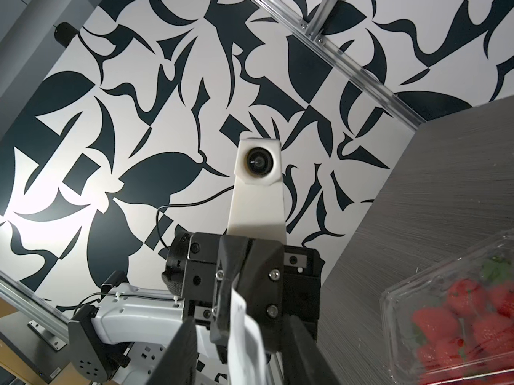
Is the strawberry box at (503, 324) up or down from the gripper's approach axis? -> down
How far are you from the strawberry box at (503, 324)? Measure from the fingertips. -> approx. 31.2 centimeters
